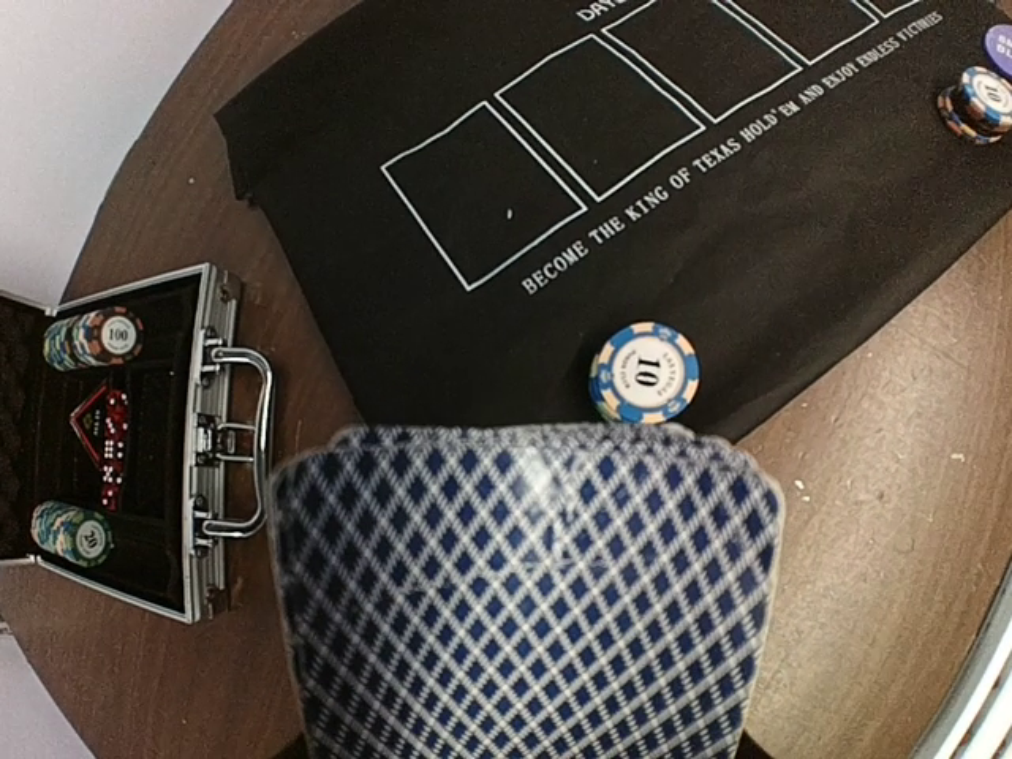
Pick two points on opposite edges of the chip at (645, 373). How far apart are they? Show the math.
Physical span ≈ 4.2 cm
Opposite edges: (592, 373), (698, 373)
Span in pixels = 698 − 592 = 106 px
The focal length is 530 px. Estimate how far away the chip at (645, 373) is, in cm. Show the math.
Depth = focal length × physical span ÷ span in pixels = 530 × 4.2 ÷ 106 = 21.0 cm
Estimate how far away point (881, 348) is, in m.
0.20
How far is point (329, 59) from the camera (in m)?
0.30
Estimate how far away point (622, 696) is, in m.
0.06
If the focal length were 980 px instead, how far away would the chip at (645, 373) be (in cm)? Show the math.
Depth = focal length × physical span ÷ span in pixels = 980 × 4.2 ÷ 106 = 38.8 cm
